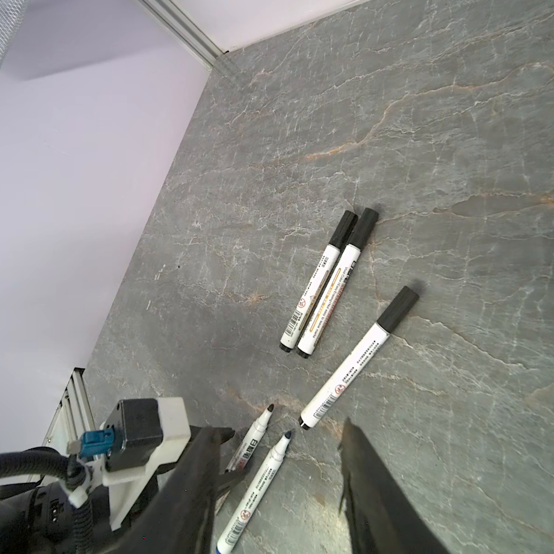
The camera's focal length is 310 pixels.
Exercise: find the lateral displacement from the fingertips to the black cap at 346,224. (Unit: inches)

2.6 in right

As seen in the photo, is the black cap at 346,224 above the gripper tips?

yes

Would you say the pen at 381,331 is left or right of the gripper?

right

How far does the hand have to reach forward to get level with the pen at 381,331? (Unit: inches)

4.9 in

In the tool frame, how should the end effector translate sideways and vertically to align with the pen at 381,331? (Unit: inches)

3.1 in right, then 2.3 in down

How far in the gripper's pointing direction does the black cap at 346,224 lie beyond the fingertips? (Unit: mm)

210 mm

